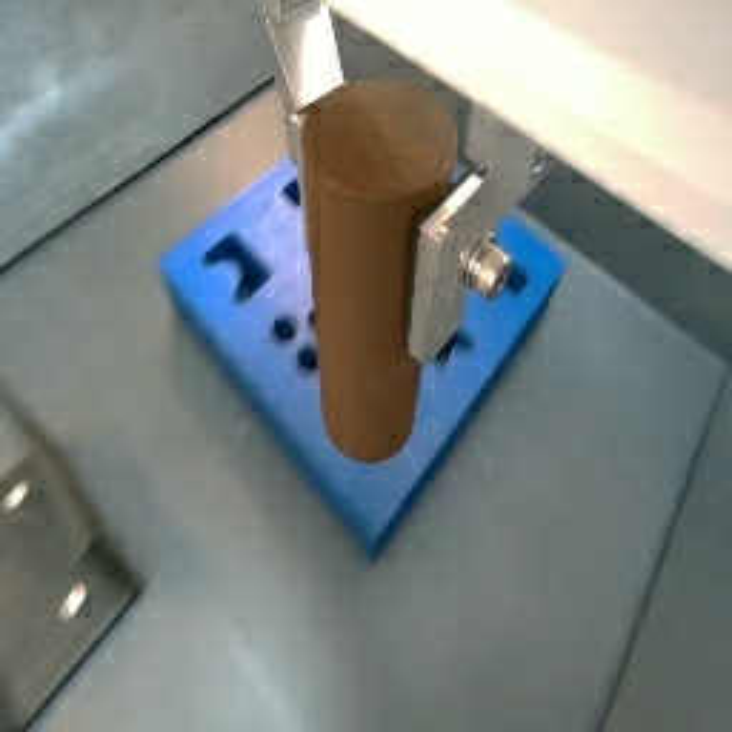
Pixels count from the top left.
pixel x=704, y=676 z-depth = 25 cm
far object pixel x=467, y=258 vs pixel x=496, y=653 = pixel x=496, y=653
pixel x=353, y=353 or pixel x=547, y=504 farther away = pixel x=547, y=504
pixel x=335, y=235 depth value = 11 cm
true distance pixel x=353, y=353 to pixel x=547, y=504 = 24 cm
